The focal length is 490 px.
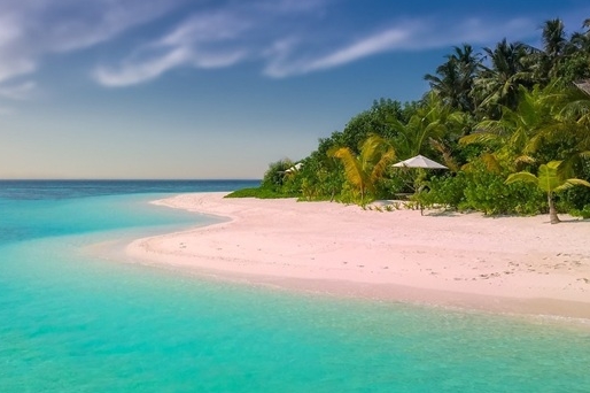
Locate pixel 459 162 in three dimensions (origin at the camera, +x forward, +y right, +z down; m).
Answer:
(25.19, 8.35, -1.71)

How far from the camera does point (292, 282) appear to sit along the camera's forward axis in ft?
33.1

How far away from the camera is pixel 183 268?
38.9 ft

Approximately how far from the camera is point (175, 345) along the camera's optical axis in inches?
272

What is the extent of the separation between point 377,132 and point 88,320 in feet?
90.4

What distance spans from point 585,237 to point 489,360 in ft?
24.8

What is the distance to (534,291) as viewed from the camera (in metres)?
8.56

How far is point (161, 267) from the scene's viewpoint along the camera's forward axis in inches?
476

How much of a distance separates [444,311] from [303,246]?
5.90 meters

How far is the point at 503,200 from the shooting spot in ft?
52.6

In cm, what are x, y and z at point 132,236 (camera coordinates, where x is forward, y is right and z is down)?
(1863, -627, 153)

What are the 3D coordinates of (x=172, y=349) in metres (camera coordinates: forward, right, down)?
(6.74, -1.71, 2.14)

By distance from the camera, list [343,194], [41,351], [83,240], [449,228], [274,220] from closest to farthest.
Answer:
[41,351] < [449,228] < [83,240] < [274,220] < [343,194]

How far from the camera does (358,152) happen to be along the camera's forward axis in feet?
110

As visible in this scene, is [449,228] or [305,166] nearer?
[449,228]

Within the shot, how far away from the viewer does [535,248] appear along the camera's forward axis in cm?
1144

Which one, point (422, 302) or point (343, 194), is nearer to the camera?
point (422, 302)

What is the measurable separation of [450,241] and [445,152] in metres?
13.6

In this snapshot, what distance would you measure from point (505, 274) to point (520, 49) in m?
39.3

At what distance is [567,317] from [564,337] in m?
0.80

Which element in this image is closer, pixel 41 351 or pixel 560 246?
pixel 41 351

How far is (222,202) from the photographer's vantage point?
3685 cm

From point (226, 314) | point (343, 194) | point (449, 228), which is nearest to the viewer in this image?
point (226, 314)
